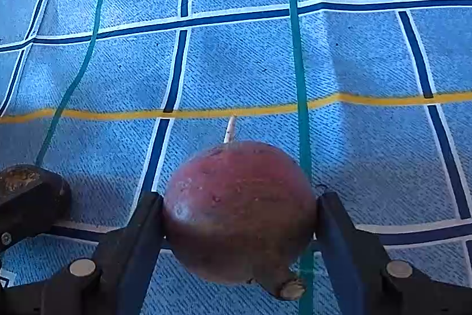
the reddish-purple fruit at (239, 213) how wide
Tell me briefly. Looks like 0.048 metres.
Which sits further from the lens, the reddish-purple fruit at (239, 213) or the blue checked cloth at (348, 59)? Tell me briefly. The blue checked cloth lies farther out.
